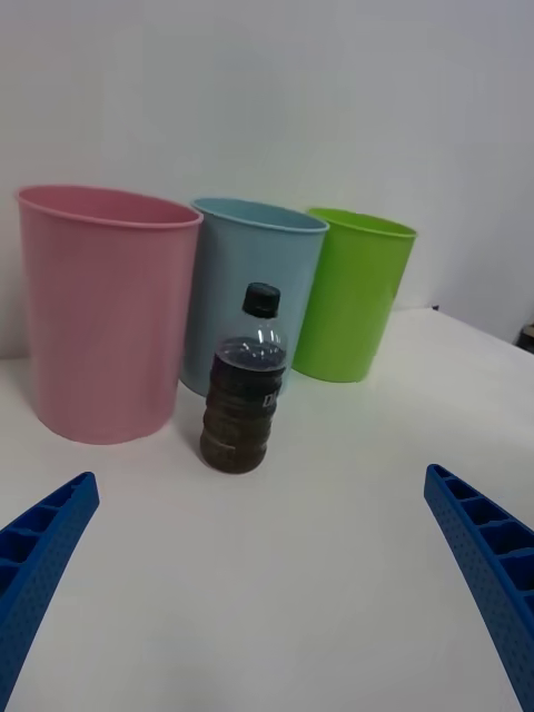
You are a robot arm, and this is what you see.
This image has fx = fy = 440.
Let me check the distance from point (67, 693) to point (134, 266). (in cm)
29.1

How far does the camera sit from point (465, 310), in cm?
116.2

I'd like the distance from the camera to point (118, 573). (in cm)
31.2

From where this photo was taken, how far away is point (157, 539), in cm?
34.5

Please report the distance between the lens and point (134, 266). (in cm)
36.5

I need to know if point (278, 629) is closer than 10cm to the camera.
no

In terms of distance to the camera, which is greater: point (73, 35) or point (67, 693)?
point (73, 35)

